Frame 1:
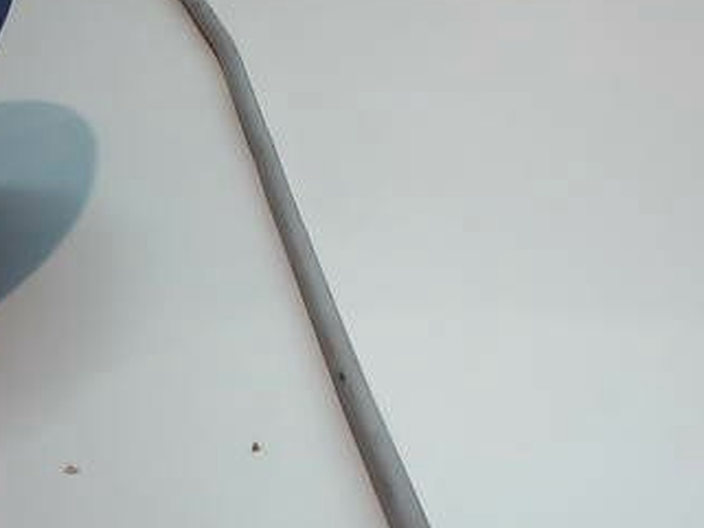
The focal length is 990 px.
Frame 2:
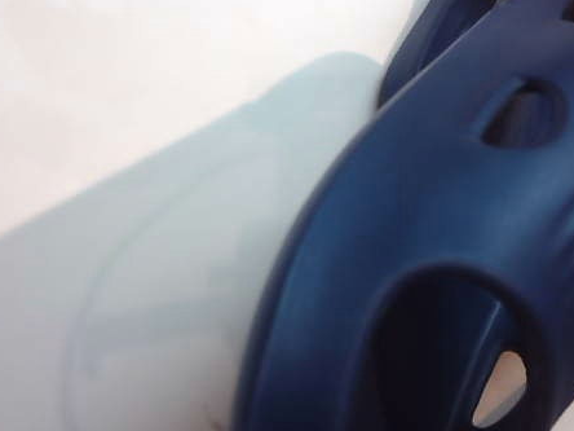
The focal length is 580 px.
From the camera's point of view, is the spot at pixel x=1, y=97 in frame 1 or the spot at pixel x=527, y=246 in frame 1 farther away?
spot at pixel x=1, y=97 in frame 1
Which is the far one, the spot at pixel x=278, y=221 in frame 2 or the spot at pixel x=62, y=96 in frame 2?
spot at pixel x=278, y=221 in frame 2
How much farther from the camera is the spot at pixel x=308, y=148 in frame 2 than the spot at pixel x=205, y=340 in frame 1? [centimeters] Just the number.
5.5
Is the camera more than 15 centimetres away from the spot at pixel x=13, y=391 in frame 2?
Yes
